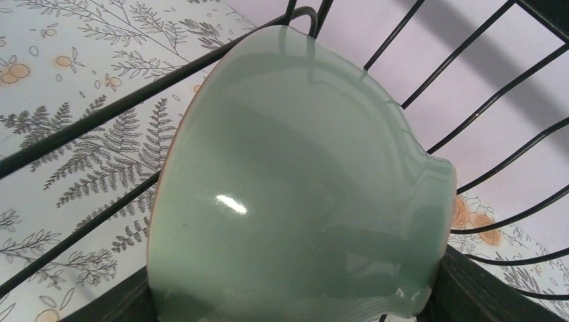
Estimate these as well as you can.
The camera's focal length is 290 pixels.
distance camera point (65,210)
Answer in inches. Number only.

6.0

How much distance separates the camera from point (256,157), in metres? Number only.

0.079

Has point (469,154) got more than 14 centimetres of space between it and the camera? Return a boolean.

True

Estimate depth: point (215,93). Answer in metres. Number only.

0.080

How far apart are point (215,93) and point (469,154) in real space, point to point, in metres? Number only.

0.244

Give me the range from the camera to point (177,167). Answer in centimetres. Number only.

7.6

